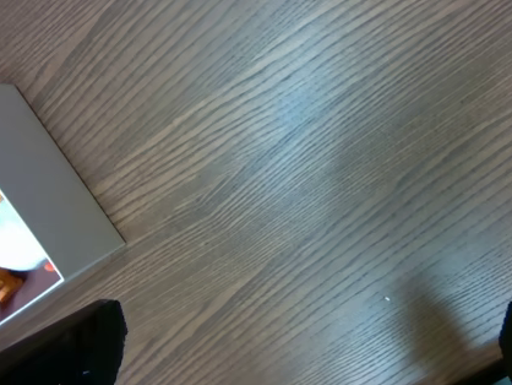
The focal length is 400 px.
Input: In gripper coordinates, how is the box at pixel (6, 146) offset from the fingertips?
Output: left: 25.5 centimeters / down: 4.3 centimeters / forward: 24.0 centimeters
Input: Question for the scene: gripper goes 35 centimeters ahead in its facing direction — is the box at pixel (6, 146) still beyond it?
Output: no
